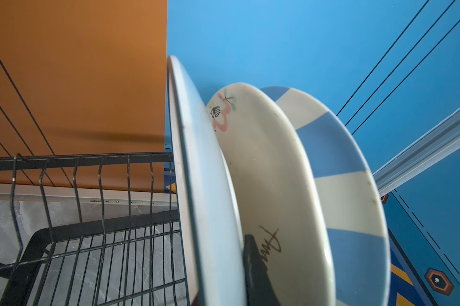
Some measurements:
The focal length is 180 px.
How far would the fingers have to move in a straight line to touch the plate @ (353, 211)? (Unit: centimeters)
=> Measured at the fingertips, my distance to the plate @ (353, 211) is 6.5 cm.
